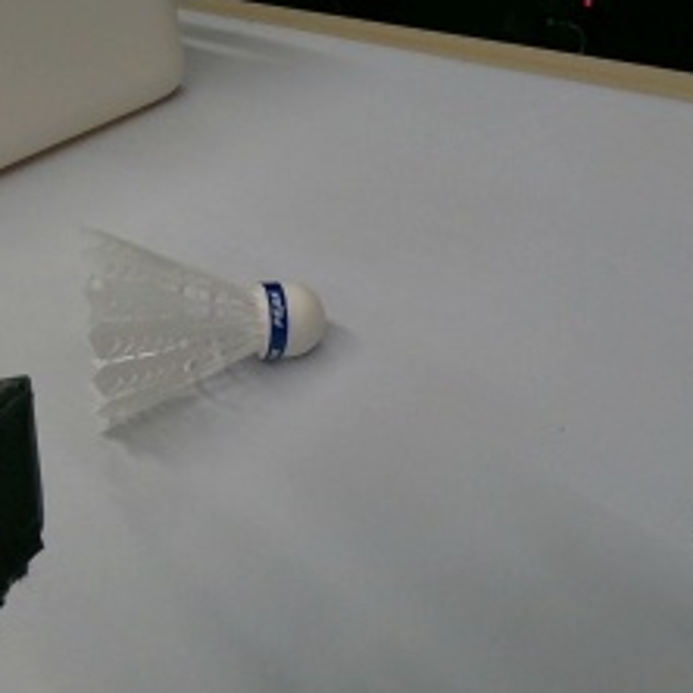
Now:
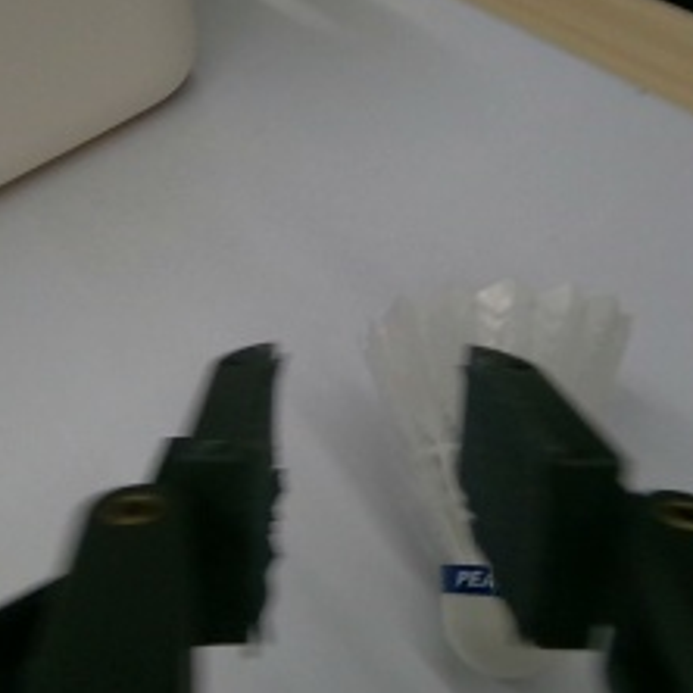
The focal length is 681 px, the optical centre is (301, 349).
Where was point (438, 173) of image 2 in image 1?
[343, 107]
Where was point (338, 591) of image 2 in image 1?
[298, 258]
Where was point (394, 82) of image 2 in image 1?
[312, 77]
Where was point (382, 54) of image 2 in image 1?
[303, 67]
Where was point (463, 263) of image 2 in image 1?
[361, 138]
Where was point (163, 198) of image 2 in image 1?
[171, 137]
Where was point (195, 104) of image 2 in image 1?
[185, 100]
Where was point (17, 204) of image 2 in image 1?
[75, 150]
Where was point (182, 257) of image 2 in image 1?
[187, 157]
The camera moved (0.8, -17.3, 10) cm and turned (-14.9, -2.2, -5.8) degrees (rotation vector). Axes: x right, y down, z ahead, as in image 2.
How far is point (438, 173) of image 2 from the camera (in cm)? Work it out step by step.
Match in image 1: (343, 107)
Lens distortion: small
Without the rotation = (343, 107) rotated by (14.9, 2.2, 5.8) degrees = (415, -112)
Disparity in y = -112 − 173 = -285 px
Pixels from centre = -112 − 349 = -461 px
Depth = (focal length × move down − pixels from centre × move ahead) ÷ disparity = (681 × (-17.3) − (-461) × 10) ÷ (-285) = (-11781.3 − (-4610)) ÷ (-285) = -7171.3 ÷ (-285) = 25.2 cm
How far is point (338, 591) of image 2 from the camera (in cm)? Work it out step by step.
Match in image 1: (298, 258)
Lens distortion: small
Without the rotation = (298, 258) rotated by (14.9, 2.2, 5.8) degrees = (344, 68)
Disparity in y = 68 − 591 = -523 px
Pixels from centre = 68 − 349 = -281 px
Depth = (focal length × move down − pixels from centre × move ahead) ÷ disparity = (681 × (-17.3) − (-281) × 10) ÷ (-523) = (-11781.3 − (-2810)) ÷ (-523) = -8971.3 ÷ (-523) = 17.2 cm
